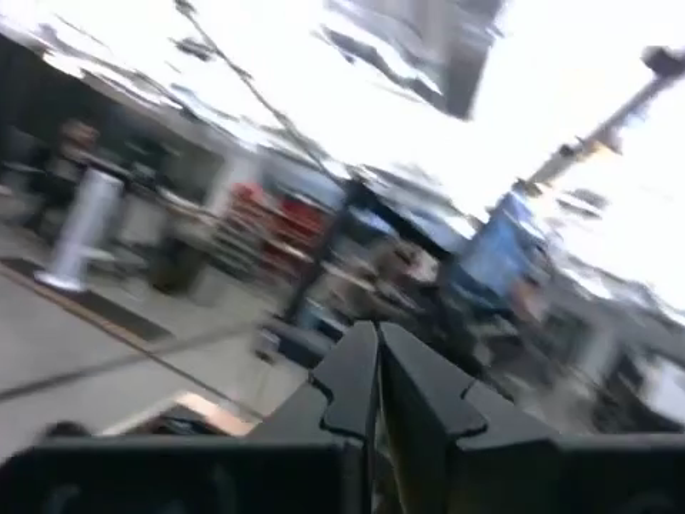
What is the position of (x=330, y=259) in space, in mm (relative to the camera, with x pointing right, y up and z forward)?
(-30, -5, 1117)

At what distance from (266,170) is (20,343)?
2.48 meters

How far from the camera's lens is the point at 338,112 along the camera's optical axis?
3.94m

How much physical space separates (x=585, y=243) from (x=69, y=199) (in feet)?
14.11

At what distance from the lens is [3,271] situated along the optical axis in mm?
3060

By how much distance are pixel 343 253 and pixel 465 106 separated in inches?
105.99

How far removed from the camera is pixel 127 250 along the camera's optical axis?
4120 mm

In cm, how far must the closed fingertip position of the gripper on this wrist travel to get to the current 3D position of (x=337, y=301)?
100.9

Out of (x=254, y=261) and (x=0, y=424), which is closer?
(x=0, y=424)

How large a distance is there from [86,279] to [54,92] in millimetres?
1735

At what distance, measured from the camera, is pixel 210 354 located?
3.25m

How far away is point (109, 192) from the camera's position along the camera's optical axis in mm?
3383

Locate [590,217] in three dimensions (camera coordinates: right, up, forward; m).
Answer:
(1.981, 0.314, 3.716)

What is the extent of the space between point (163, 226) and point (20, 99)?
1720 millimetres

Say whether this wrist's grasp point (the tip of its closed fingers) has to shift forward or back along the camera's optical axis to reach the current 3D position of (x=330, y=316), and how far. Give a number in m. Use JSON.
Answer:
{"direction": "forward", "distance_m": 1.008}

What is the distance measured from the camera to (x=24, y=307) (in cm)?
273.9

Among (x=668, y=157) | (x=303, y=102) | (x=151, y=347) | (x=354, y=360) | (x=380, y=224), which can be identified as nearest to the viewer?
(x=354, y=360)

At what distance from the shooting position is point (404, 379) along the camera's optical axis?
80 millimetres

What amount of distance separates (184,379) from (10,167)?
289.0 centimetres

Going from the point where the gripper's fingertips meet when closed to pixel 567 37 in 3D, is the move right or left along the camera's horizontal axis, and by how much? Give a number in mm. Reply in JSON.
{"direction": "right", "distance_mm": 1313}

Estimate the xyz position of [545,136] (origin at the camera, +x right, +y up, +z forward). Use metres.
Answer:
(1.422, 0.845, 3.253)

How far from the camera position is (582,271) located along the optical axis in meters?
3.72

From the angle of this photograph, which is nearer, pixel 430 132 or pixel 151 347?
pixel 151 347

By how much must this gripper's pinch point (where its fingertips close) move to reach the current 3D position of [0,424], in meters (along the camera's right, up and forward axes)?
(-1.365, -0.645, 1.674)

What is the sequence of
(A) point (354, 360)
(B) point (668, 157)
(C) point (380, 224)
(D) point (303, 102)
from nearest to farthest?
(A) point (354, 360)
(C) point (380, 224)
(B) point (668, 157)
(D) point (303, 102)

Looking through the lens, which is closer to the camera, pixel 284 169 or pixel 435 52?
pixel 435 52

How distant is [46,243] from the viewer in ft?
12.67
